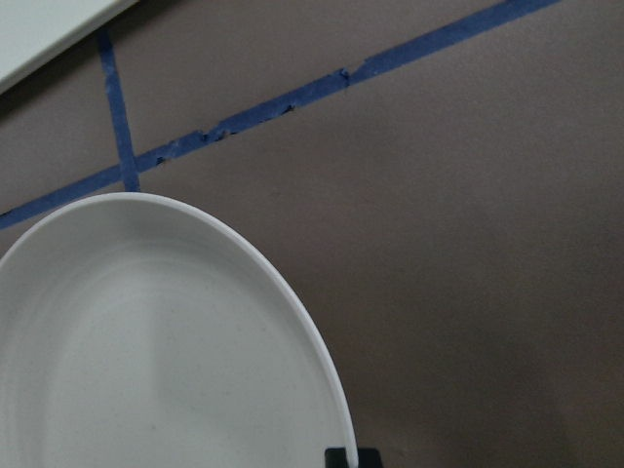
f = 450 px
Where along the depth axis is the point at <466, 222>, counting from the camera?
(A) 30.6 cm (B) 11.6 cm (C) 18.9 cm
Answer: C
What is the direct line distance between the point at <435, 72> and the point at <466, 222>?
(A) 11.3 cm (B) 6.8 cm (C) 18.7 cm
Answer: B
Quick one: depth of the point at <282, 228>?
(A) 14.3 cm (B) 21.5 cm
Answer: B
